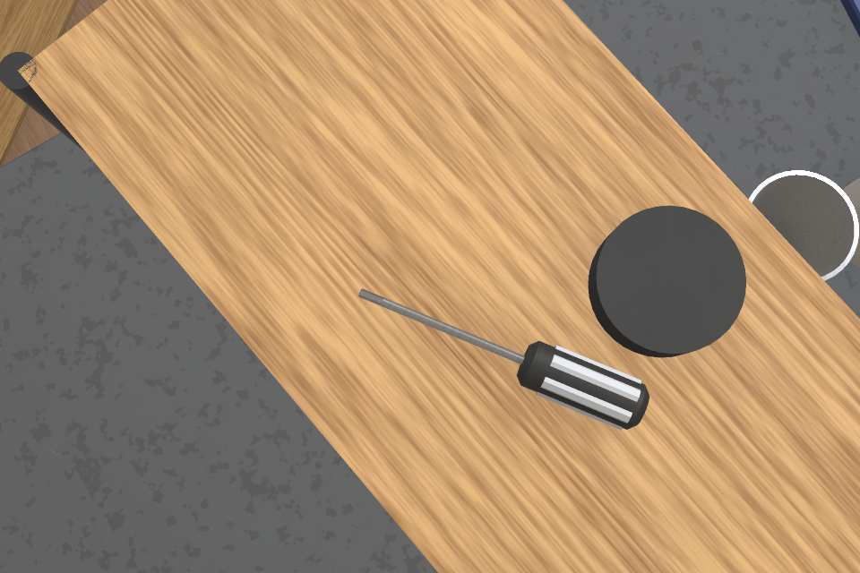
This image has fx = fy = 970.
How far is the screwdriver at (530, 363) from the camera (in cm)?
38.6
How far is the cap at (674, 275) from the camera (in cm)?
38.6
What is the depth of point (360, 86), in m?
0.422
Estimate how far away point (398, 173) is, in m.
0.416
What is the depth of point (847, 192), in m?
0.707
